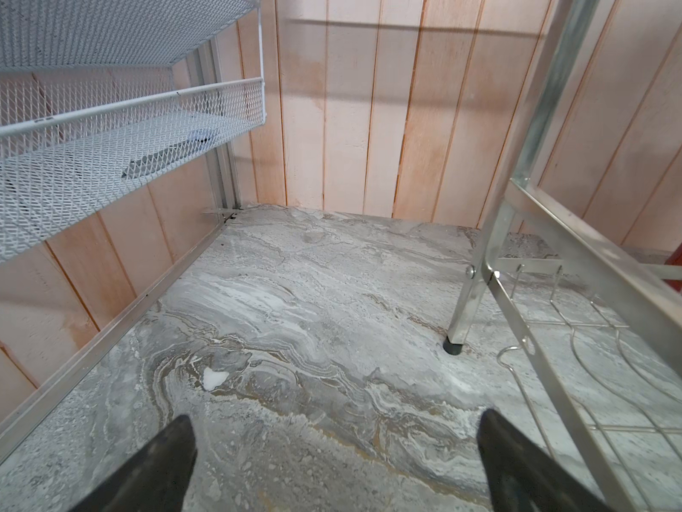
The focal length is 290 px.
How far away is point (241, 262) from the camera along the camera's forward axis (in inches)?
13.87

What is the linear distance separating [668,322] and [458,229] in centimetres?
36.5

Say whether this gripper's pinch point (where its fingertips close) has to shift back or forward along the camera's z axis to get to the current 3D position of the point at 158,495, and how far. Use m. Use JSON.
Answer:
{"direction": "back", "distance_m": 0.020}

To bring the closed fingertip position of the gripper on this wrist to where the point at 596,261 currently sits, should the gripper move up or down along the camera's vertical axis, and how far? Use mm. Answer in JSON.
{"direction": "up", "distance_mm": 51}

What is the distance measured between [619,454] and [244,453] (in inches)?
10.23

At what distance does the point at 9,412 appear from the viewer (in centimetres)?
23.9

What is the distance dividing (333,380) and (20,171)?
0.733 feet

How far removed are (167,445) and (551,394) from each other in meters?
0.172

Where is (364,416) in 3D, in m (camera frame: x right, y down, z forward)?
(0.017, 0.111, 0.210)

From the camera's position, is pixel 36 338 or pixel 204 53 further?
pixel 204 53

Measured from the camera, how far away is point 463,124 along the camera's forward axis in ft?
1.349

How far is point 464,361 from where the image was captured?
0.253 metres

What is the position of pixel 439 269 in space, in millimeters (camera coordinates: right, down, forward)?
(121, 16, 358)

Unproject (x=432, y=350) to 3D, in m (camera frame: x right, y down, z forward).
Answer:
(0.083, 0.081, 0.260)

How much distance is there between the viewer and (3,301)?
22.9 cm

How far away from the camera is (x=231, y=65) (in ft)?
1.376

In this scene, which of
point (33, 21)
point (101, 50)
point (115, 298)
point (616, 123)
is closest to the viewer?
point (33, 21)

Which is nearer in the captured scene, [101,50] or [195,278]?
[101,50]

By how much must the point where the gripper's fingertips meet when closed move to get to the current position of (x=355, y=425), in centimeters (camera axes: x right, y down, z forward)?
(1.3, 6.1, 11.2)

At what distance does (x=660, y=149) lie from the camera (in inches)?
15.20

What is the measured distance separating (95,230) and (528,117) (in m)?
0.392

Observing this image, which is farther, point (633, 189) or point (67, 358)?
point (633, 189)

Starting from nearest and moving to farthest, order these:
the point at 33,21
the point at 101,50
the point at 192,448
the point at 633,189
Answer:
the point at 192,448
the point at 33,21
the point at 101,50
the point at 633,189

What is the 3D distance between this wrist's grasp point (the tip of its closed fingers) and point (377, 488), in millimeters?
119

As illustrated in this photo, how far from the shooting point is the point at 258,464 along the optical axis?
0.597 feet

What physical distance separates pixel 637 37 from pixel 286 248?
0.471 meters

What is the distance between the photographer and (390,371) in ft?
0.789
